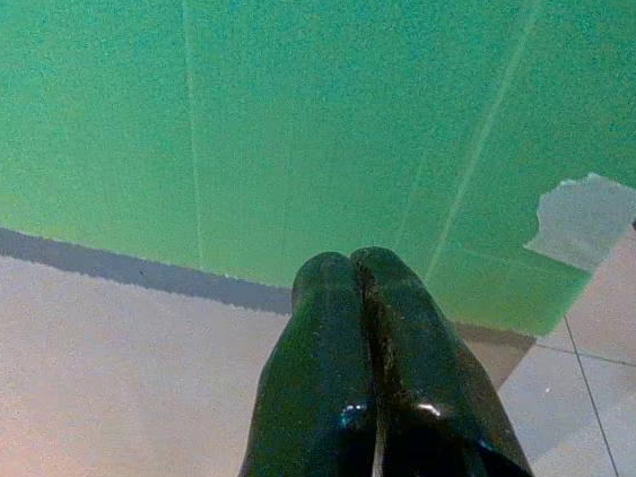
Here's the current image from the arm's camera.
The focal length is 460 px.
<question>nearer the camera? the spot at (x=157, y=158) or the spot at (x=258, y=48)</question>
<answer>The spot at (x=258, y=48)</answer>
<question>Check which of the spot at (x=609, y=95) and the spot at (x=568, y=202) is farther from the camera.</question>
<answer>The spot at (x=568, y=202)</answer>
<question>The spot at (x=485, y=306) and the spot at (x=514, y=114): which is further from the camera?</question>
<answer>The spot at (x=485, y=306)</answer>
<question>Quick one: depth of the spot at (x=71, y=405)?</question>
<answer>Roughly 38.4 centimetres</answer>
